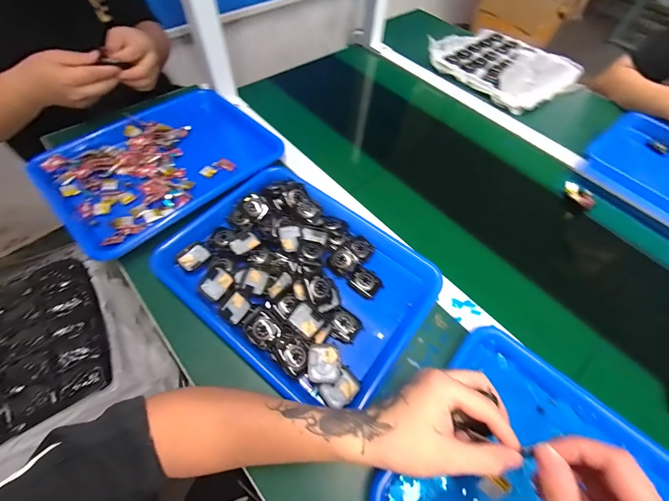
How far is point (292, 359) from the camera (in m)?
0.33
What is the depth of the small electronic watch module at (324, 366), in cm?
34.1
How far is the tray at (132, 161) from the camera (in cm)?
49.8
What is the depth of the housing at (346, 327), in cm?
36.5
